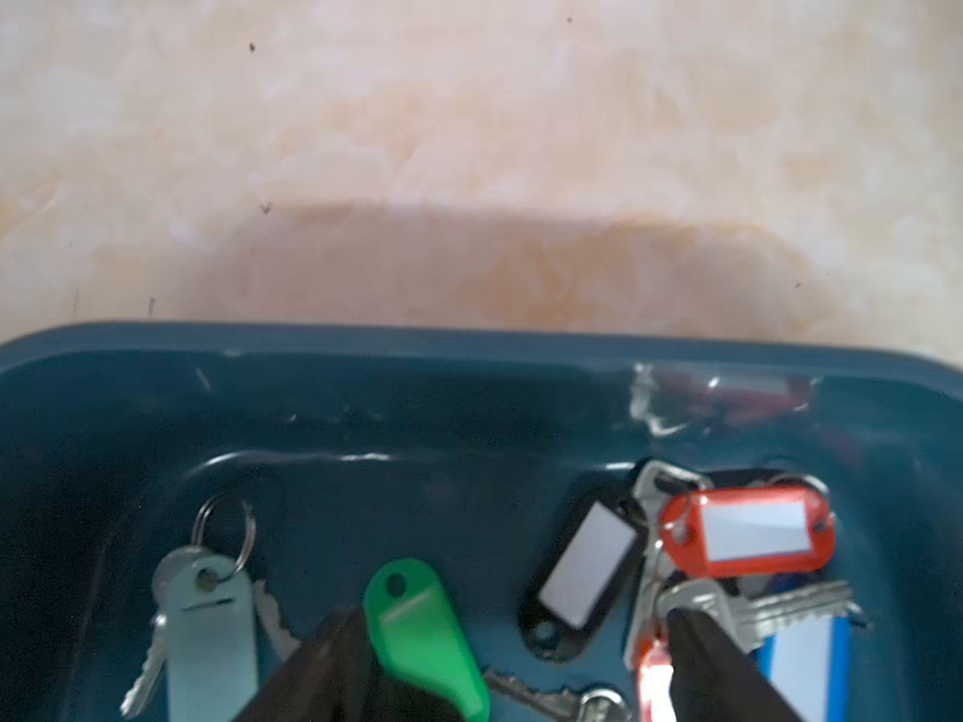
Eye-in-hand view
Q1. In image pixels, stepping by dx = x of the green-tagged key @ (416, 634) minus x of the red-orange tag @ (730, 530) moves you which way, right or left?
[1] right
[2] left
A1. [2]

Q2. Reading the objects left to right like words in a sentence, does the green-tagged key @ (416, 634) come before or after the red-orange tag @ (730, 530)?
[1] before
[2] after
A2. [1]

